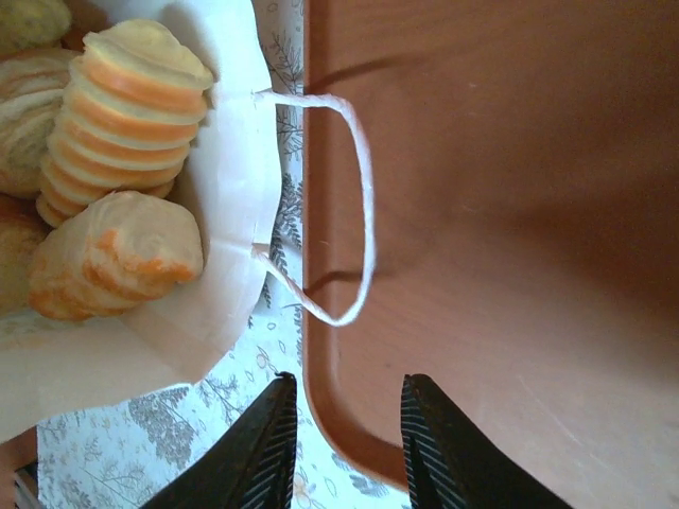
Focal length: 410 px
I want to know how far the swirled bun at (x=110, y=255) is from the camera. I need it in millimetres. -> roughly 195 mm
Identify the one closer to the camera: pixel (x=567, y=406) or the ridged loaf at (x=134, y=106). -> pixel (x=567, y=406)
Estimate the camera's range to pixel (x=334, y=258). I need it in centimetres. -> roughly 18.0 cm
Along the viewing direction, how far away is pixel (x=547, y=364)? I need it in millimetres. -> roughly 129 mm
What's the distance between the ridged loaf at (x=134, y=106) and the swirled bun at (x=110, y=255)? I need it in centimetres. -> roughly 6.9 cm
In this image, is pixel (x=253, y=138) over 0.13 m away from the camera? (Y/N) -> Y
